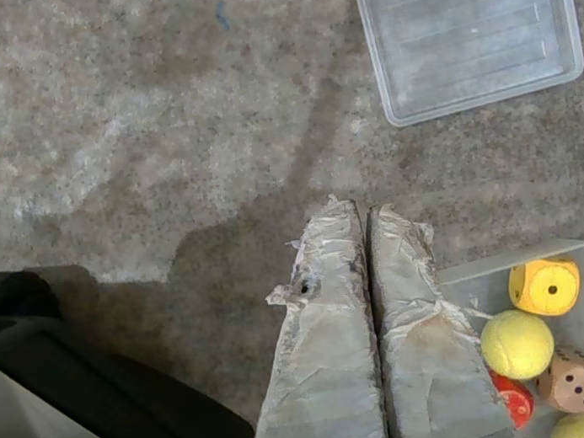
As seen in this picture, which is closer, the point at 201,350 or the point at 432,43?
the point at 432,43

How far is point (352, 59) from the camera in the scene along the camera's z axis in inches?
20.52

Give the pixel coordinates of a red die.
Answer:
[514,398]

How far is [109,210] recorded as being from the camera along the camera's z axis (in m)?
0.564

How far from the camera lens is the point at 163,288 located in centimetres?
56.9

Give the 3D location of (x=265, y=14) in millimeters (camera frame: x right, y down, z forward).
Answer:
(-25, -192, 525)

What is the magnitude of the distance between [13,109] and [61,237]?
5.35 inches

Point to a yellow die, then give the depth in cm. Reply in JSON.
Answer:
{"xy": [544, 286], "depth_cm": 47.4}

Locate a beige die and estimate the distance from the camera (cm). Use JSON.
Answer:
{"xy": [572, 380], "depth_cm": 49.0}

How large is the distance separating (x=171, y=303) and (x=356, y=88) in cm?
28.8

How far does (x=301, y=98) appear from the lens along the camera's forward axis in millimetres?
531

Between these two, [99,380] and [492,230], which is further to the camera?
[492,230]

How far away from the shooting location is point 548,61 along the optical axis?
50.2cm

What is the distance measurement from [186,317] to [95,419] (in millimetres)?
236

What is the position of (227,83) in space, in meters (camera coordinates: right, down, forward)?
(-0.062, -0.130, 0.536)

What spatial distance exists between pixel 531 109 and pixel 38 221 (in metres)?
0.505

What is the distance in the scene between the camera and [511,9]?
50.1 centimetres

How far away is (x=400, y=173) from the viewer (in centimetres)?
52.9

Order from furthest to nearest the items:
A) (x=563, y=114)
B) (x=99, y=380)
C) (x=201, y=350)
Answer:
(x=201, y=350) > (x=563, y=114) > (x=99, y=380)

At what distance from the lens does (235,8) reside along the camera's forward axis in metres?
0.527
